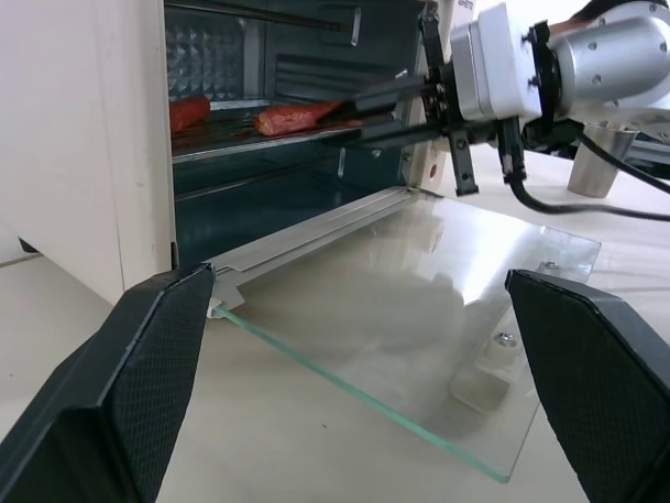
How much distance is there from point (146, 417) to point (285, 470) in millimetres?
127

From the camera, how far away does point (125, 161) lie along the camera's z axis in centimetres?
17.4

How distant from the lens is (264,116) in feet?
0.937

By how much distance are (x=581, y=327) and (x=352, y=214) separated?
0.825ft

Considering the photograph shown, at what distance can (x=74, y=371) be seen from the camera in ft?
0.196

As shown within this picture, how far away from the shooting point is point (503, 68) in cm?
20.5

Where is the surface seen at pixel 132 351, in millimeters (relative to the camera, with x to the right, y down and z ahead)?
(-29, 15, 62)

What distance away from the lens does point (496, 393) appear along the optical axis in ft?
0.747

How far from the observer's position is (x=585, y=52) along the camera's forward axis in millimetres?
223

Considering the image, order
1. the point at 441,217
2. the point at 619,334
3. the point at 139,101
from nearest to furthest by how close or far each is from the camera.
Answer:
the point at 619,334
the point at 139,101
the point at 441,217

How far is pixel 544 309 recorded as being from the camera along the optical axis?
8.6cm

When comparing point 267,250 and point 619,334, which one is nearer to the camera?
point 619,334

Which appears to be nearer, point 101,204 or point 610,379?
point 610,379

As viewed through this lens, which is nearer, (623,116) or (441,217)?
(623,116)

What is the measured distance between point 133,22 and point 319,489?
0.185m

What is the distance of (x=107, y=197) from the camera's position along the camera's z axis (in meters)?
0.190

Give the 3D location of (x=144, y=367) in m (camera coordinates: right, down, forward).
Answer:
(-0.029, 0.017, 0.065)

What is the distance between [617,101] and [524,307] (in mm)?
199

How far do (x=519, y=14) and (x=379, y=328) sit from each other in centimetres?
18.5

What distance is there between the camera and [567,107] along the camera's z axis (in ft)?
0.774

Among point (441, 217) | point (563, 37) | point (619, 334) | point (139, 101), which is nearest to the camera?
point (619, 334)

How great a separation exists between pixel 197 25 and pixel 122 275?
0.300 m

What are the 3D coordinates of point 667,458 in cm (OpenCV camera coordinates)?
(4.5, 2.8, 5.8)
